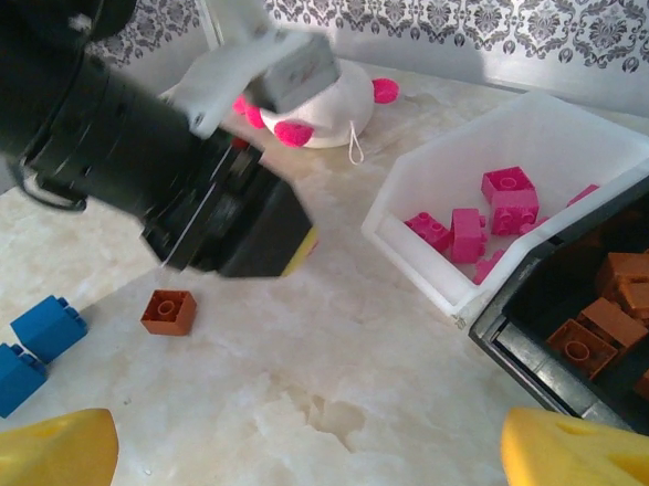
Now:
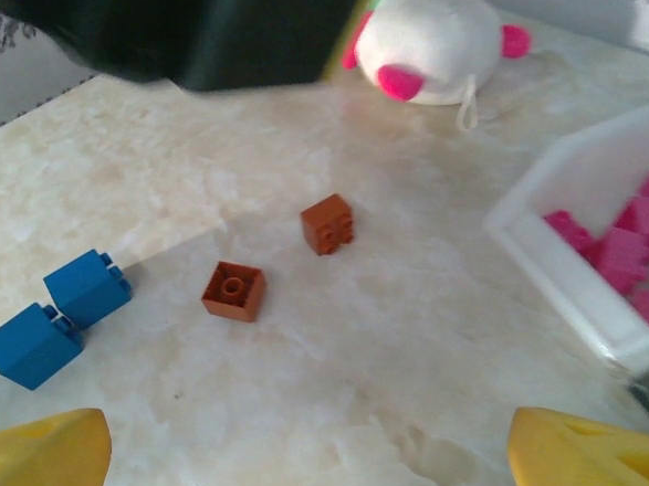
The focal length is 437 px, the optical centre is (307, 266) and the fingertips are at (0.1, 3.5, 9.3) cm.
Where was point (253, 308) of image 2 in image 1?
[185, 323]
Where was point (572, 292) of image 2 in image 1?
[423, 270]
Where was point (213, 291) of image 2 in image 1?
[151, 313]
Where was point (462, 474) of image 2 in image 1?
[355, 425]
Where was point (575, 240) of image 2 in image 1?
[432, 232]
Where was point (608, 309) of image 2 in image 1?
[447, 278]
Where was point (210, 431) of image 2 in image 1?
[153, 425]
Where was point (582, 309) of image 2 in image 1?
[431, 282]
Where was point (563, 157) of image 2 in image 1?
[402, 170]
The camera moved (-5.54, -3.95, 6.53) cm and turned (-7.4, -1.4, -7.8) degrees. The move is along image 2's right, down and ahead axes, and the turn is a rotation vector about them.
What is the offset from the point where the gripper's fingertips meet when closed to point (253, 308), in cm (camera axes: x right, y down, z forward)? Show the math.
In image 1: (185, 323)
Lens distortion: small
Without the rotation = (185, 323) rotated by (7.4, 1.4, 7.8) degrees = (194, 250)
Parallax in x = 194 - 253 = -59 px
Pixels from centre = 194 - 307 = -113 px
Depth = (focal length * move right - pixels from centre * move ahead) / parallax = (437 * (-5.54) - (-113) * 6.53) / (-59) = (-2420.98 - (-737.89)) / (-59) = -1683.09 / (-59) = 28.5 cm
Right of the camera = (x - centre x) * depth / focal length = (253 - 307) * 28.5 / 437 = -3.5 cm
Down from the camera = (y - centre y) * depth / focal length = (308 - 266) * 28.5 / 437 = 2.7 cm
Offset = (right, down, depth) - fingertips = (-3.5, 2.7, 28.5) - (0.1, 3.5, 9.3) = (-3.6, -0.8, 19.2) cm
Between the fingers? no
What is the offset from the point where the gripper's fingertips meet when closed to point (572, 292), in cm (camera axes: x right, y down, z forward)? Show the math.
In image 1: (423, 270)
Lens distortion: small
Without the rotation = (423, 270) rotated by (7.4, 1.4, 7.8) degrees = (437, 230)
Parallax in x = 437 - 572 = -135 px
Pixels from centre = 437 - 307 = 130 px
Depth = (focal length * move right - pixels from centre * move ahead) / parallax = (437 * (-5.54) - 130 * 6.53) / (-135) = (-2420.98 - 848.9) / (-135) = -3269.88 / (-135) = 24.2 cm
Right of the camera = (x - centre x) * depth / focal length = (572 - 307) * 24.2 / 437 = 14.7 cm
Down from the camera = (y - centre y) * depth / focal length = (292 - 266) * 24.2 / 437 = 1.4 cm
Offset = (right, down, depth) - fingertips = (14.7, 1.4, 24.2) - (0.1, 3.5, 9.3) = (14.6, -2.1, 14.9) cm
Between the fingers? no
